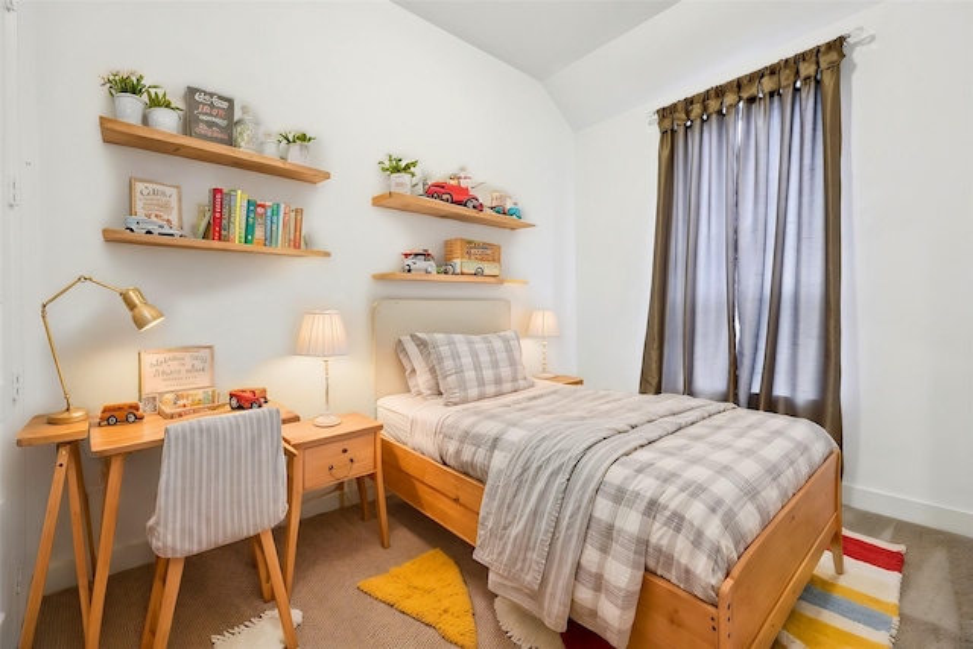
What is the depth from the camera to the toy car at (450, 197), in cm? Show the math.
Opposite edges: (424, 190), (483, 205)
Physical size parallel to the image plane ≈ 40.3 cm
Apparent size = √((483 − 424)² + (205 − 190)²) = 61 px
Focal length ≈ 450 px
Depth = focal length × physical size / apparent size = 450 × 40.3 / 61 = 297.3 cm
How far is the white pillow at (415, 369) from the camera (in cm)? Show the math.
Opposite edges: (406, 334), (427, 396)
Physical size parallel to the image plane ≈ 39.2 cm
Apparent size = √((427 − 406)² + (396 − 334)²) = 65 px
Depth = focal length × physical size / apparent size = 450 × 39.2 / 65 = 271.4 cm
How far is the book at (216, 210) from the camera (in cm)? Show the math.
Opposite edges: (217, 187), (216, 240)
Physical size parallel to the image plane ≈ 24.4 cm
Apparent size = √((217 − 216)² + (240 − 187)²) = 53 px
Depth = focal length × physical size / apparent size = 450 × 24.4 / 53 = 207.2 cm
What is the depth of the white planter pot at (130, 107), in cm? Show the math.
Opposite edges: (113, 107), (145, 107)
Physical size parallel to the image plane ≈ 13.2 cm
Apparent size = 145 − 113 = 32 px
Depth = focal length × physical size / apparent size = 450 × 13.2 / 32 = 185.6 cm
